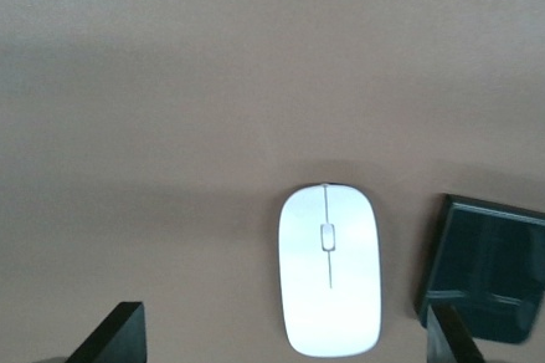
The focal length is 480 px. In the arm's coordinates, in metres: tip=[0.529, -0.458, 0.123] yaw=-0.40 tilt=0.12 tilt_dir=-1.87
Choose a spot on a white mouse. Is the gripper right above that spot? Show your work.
White mouse: pixel (330, 286)
Spot straight below the gripper: (296, 221)
Offset right in the image ~ 0.019 m
Offset up in the image ~ -0.038 m
Image right, in the arm's axes = (cos(yaw), sin(yaw)) = (cos(-0.40), sin(-0.40)) = (0.921, -0.389)
Image up, in the arm's axes = (-sin(yaw), cos(yaw)) = (0.389, 0.921)
Move = offset right * image right + offset up * image up = 0.019 * (0.921, -0.389) + (-0.038) * (0.389, 0.921) = (0.003, -0.042) m
Target = tip + move = (0.529, -0.458) + (0.003, -0.042) = (0.532, -0.500) m
Length of the move = sqrt(0.003**2 + (-0.042)**2) = 0.042 m
Lined up (within 0.02 m)? 0.042 >= 0.02, so no
